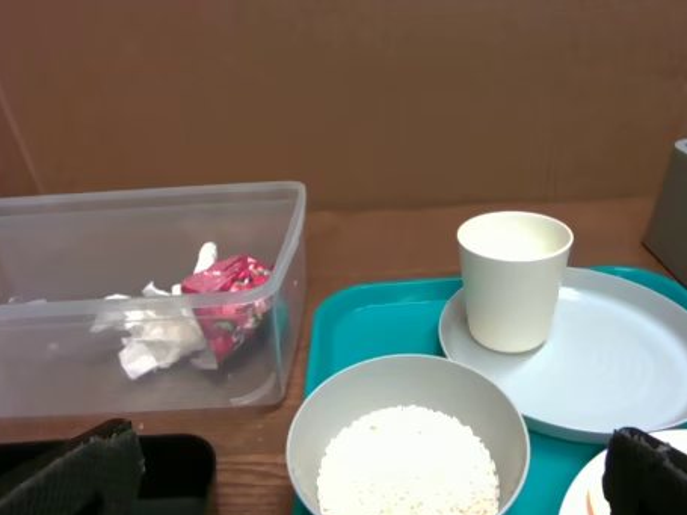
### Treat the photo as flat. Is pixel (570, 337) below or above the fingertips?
Above.

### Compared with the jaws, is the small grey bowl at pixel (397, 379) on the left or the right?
right

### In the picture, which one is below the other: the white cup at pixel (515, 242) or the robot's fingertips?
The robot's fingertips.

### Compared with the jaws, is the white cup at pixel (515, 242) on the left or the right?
right

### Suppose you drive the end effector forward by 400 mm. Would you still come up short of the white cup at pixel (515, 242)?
Nope.

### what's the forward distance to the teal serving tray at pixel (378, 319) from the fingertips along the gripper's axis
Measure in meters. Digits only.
0.281

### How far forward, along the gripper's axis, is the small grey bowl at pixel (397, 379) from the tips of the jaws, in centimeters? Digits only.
17.0

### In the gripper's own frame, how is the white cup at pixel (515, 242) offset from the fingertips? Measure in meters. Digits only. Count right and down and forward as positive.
0.104, 0.066, 0.262

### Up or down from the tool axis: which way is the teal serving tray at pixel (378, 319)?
down

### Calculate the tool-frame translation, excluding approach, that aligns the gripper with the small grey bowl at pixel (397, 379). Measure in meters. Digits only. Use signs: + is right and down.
0.015, 0.119

